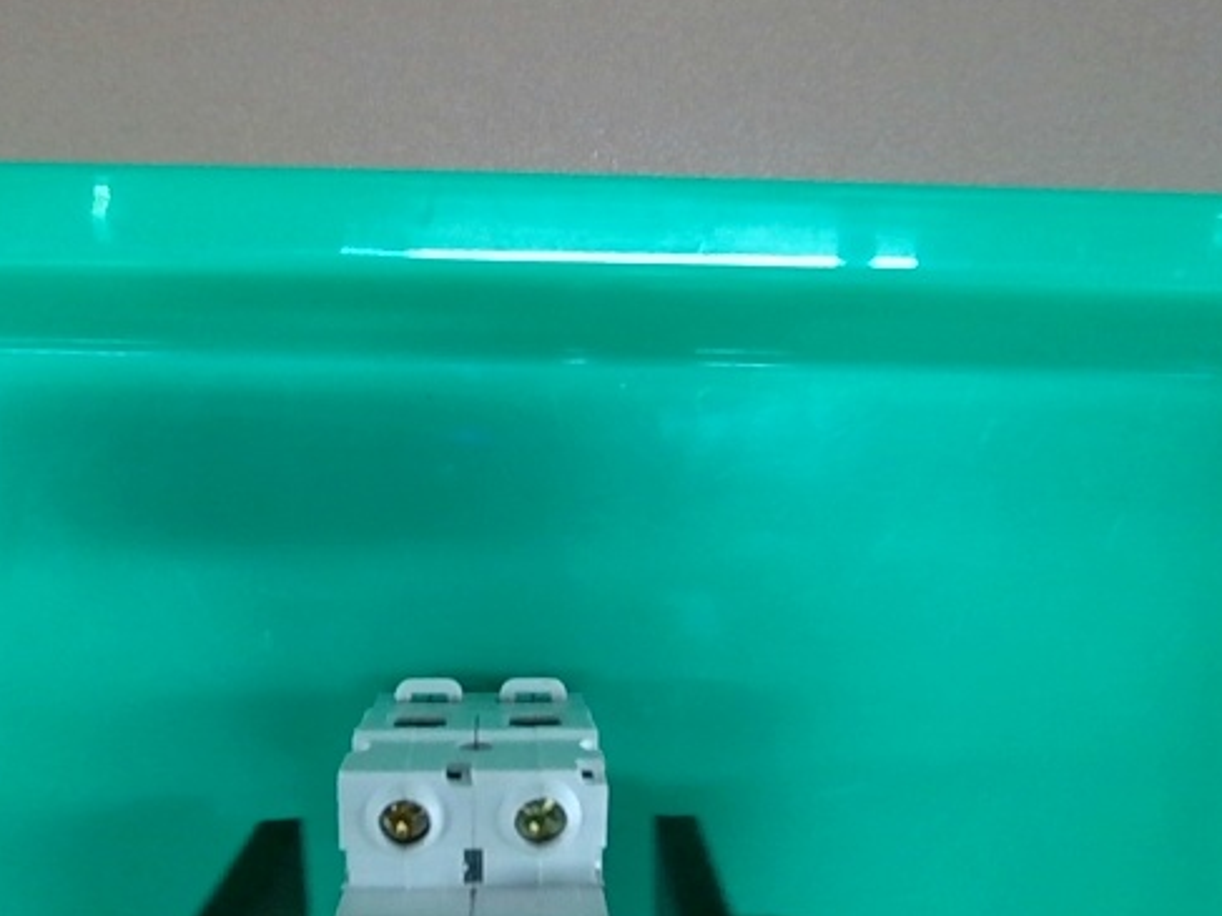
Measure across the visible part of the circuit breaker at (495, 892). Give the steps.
True span: about 3.5 cm
Edge pixels: (342, 892), (603, 892)
Span in the image = 603 - 342 = 261 px
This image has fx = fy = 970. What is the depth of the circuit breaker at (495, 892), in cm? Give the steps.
Depth = focal length * true span / span in the image = 970 * 3.5 / 261 = 13.0 cm
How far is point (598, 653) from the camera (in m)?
0.168
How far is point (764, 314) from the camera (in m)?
0.149
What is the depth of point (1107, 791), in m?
0.174
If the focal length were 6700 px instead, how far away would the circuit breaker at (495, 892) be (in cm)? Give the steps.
Depth = focal length * true span / span in the image = 6700 * 3.5 / 261 = 89.8 cm
